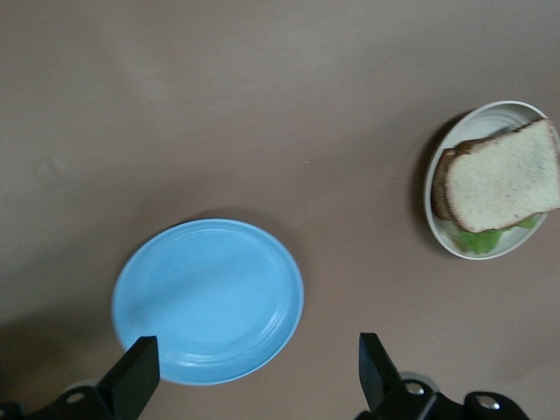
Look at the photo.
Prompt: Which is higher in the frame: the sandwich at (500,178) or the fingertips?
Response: the sandwich at (500,178)

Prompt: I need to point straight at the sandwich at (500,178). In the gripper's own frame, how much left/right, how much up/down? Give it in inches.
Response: 10.4 to the right, 3.3 up

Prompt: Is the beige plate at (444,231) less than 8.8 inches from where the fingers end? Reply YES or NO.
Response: NO

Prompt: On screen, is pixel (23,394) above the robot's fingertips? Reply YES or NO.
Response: NO

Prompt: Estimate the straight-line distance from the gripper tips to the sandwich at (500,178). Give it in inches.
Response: 14.3

